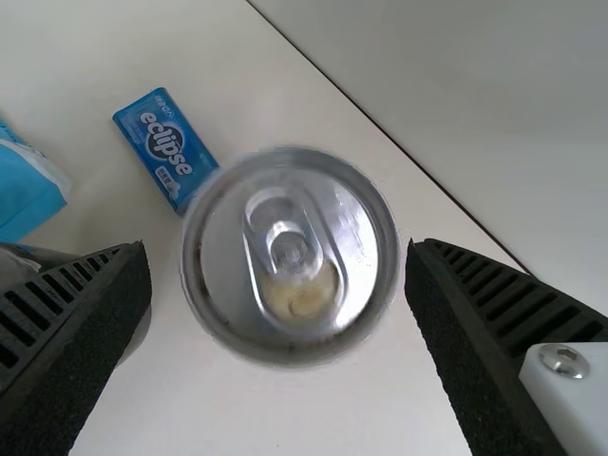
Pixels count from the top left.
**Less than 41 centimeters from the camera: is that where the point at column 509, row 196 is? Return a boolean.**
True

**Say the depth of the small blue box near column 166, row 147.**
23 centimeters.

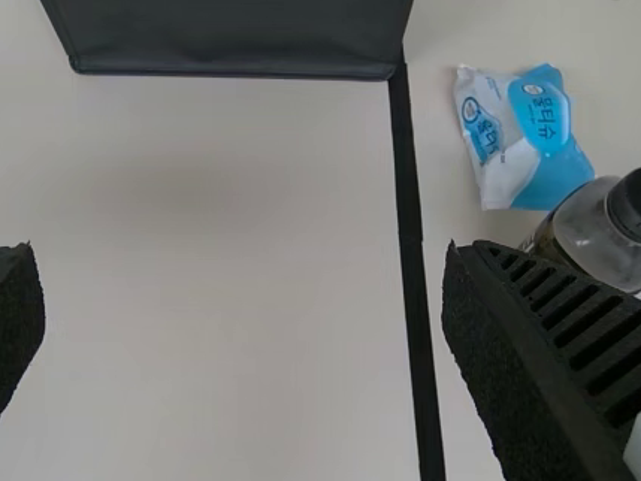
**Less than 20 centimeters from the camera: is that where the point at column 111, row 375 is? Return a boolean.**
False

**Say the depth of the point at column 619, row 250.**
33 centimeters.

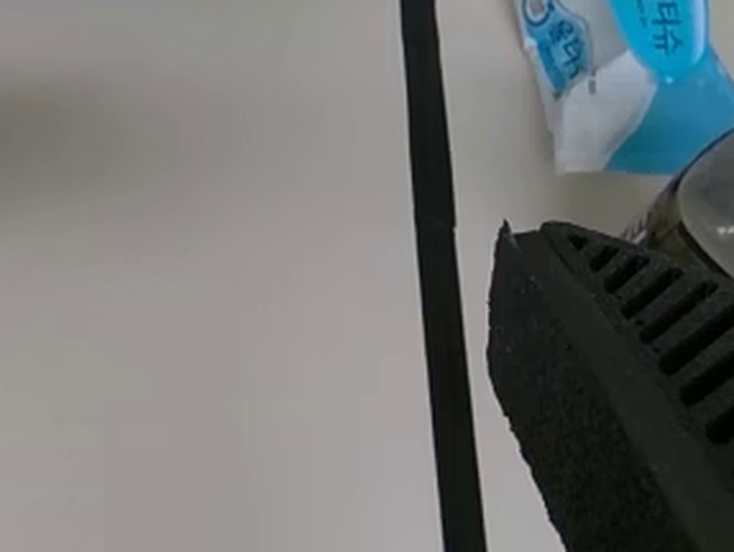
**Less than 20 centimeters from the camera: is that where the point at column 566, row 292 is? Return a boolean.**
True

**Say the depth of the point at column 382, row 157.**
49 centimeters.

